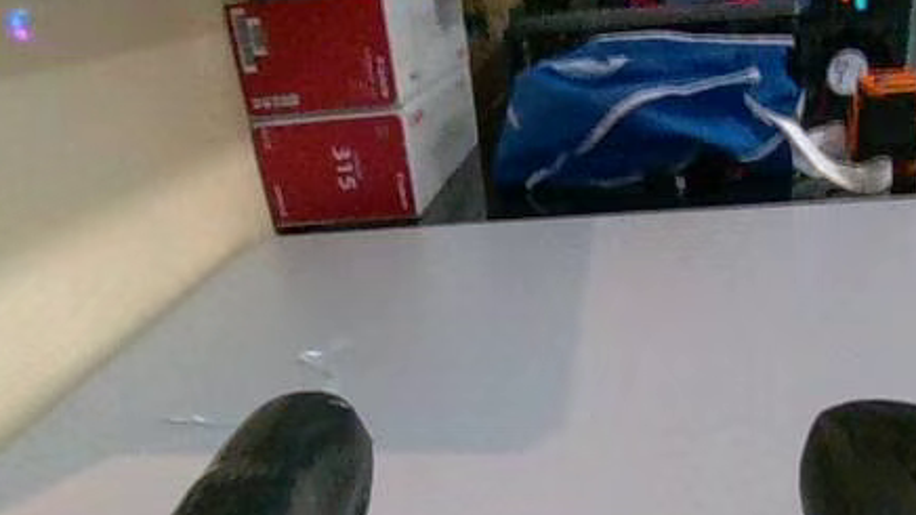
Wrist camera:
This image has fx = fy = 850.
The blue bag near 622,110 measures 145 mm across.
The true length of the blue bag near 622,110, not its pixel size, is 286 mm.
